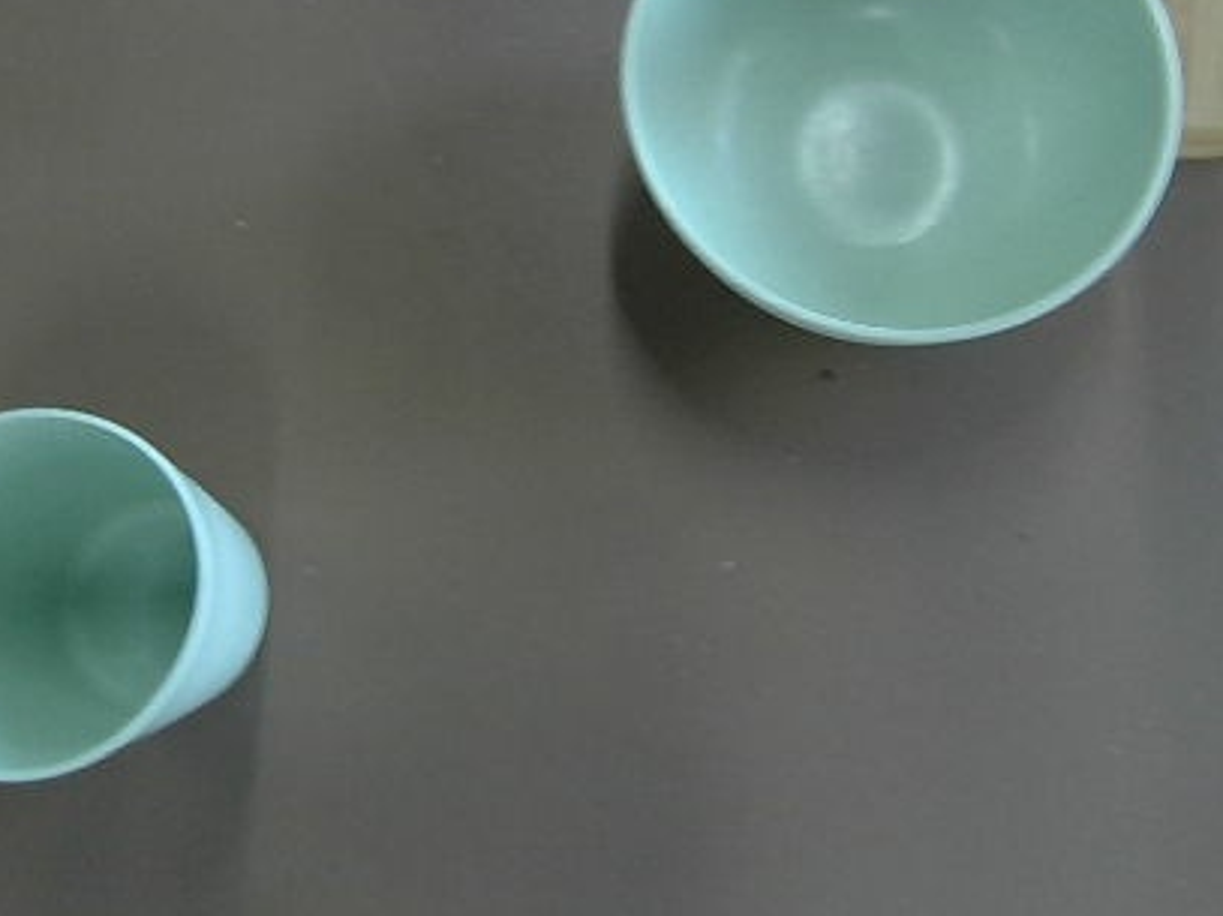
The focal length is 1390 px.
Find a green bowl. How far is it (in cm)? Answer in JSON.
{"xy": [905, 94], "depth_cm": 38.6}
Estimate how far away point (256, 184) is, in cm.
40.0
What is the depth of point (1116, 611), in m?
0.360
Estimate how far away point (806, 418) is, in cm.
37.6
